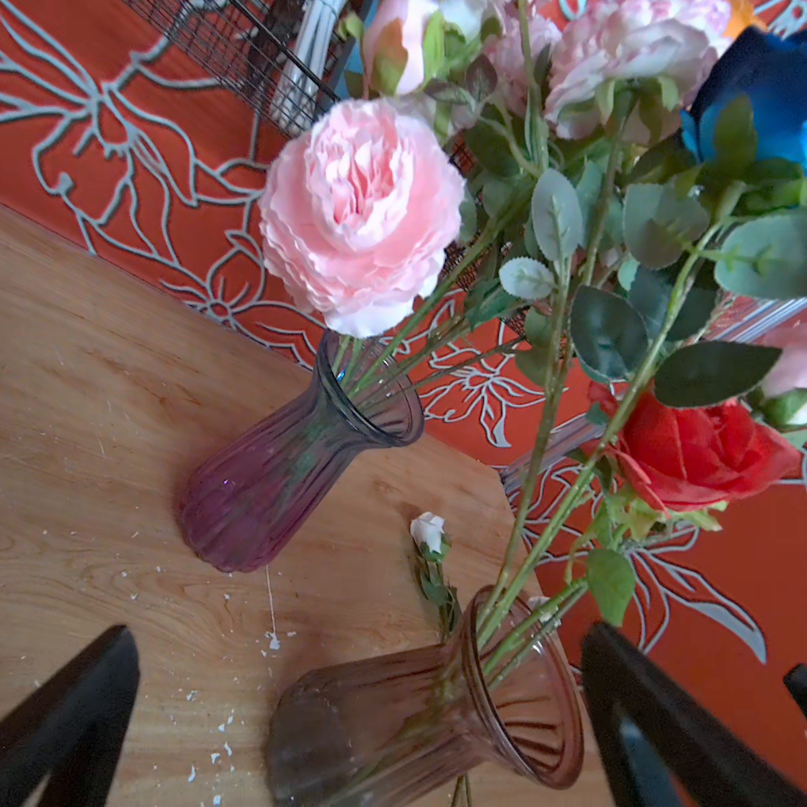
Before approaching the brown vase at pixel <383, 727>, how far must I move horizontally and vertically to be lined up, in centimeters?
Answer: 1.9 cm right / 22.2 cm down
Along the approach axis only, how far from the fingertips to the brown vase at pixel <383, 727>, in centimeters?
Answer: about 10.5 cm
With respect to the gripper, is the red rose located on the left or on the right?
Answer: right
In order to align with the purple vase at pixel <253, 491>, should the arm translate left or right?
Answer: left
Forward gap along the gripper's pointing direction between gripper tips and the red rose, in centimeters?
Answer: about 8.8 cm
After going 10 cm forward, am I still short of the purple vase at pixel <253, 491>? Return a boolean.
Answer: true
